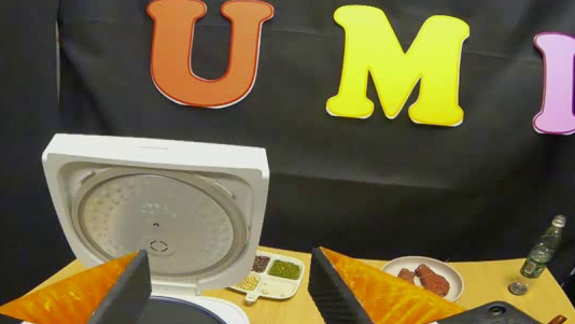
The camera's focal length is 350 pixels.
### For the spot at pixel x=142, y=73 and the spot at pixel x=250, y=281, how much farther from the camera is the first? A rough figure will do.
0.14 meters.

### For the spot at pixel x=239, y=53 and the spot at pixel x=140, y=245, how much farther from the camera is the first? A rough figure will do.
0.39 meters.

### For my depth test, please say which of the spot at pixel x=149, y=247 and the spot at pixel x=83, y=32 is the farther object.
The spot at pixel x=83, y=32.

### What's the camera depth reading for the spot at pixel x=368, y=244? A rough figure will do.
0.86 meters.

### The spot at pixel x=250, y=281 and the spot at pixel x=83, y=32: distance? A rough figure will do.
0.79 meters.

